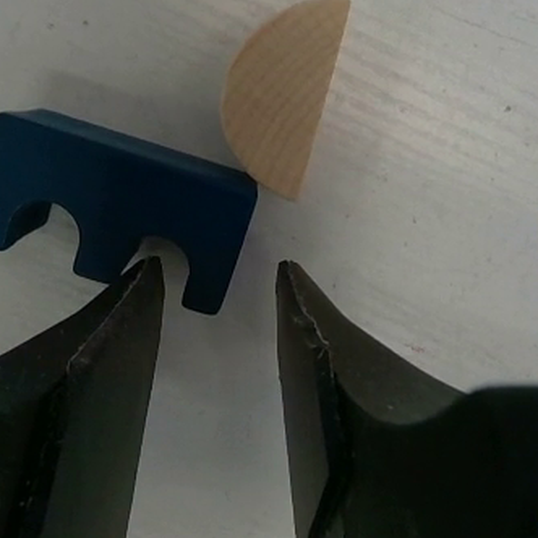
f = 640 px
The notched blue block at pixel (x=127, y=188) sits 3.0 centimeters from the gripper's fingertips.
